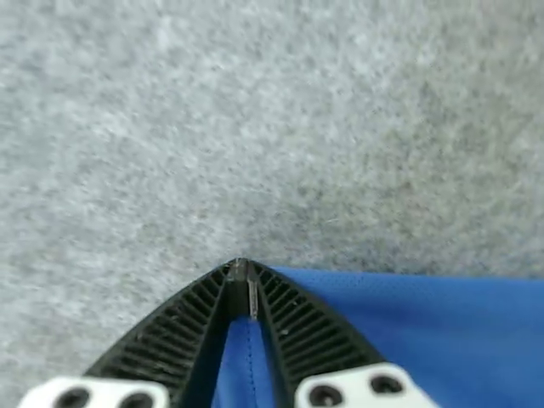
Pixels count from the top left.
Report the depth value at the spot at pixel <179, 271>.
12.4 centimetres.
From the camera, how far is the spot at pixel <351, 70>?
10.9 centimetres.
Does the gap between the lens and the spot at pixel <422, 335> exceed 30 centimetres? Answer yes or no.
No.
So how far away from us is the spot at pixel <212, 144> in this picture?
11.5 centimetres.
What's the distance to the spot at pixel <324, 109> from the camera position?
11.1 centimetres.
